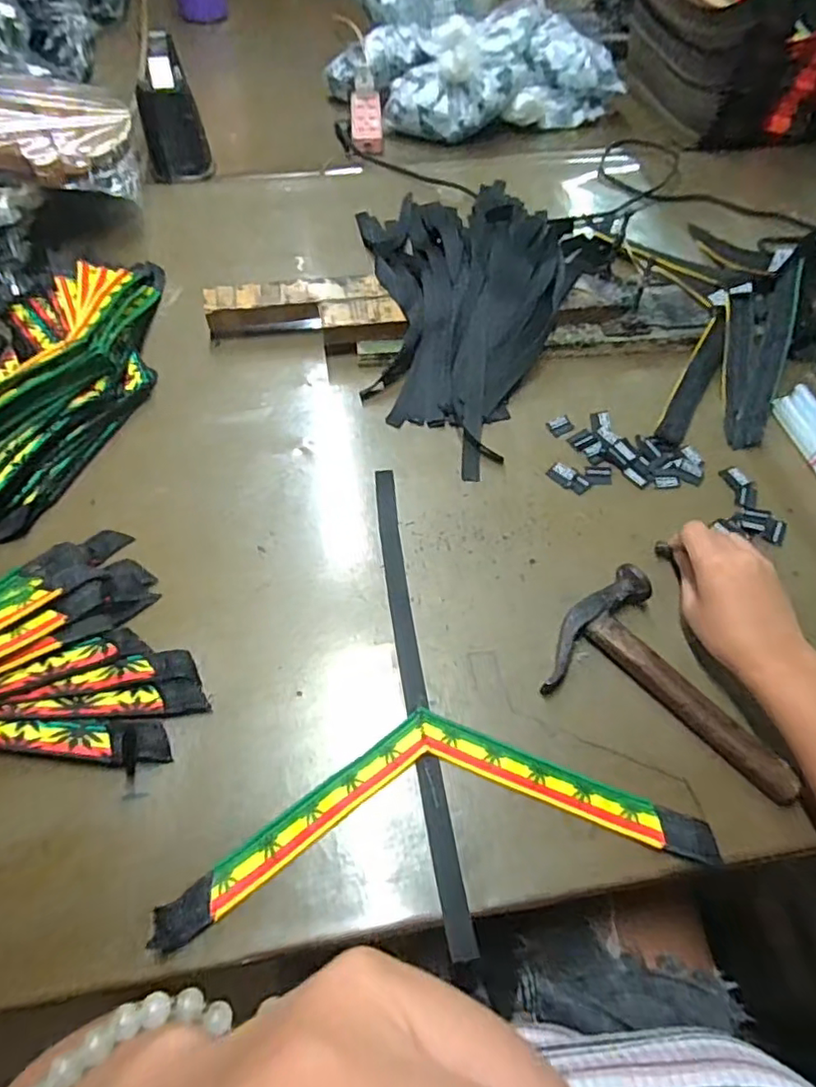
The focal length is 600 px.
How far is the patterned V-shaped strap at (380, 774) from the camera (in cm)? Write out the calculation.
Edges: (152, 915), (708, 824)
Physical size ≈ 37.5 cm
Size in the image = sqrt((708 - 152)^2 + (915 - 824)^2) = 563 px
Distance from the camera = focal length * physical size / size in the image = 600 * 37.5 / 563 = 40.0 cm
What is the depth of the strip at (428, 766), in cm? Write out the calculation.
Edges: (378, 469), (465, 964)
Physical size ≈ 38.0 cm
Size in the image = sqrt((465 - 378)^2 + (964 - 469)^2) = 503 px
Distance from the camera = focal length * physical size / size in the image = 600 * 38.0 / 503 = 45.3 cm
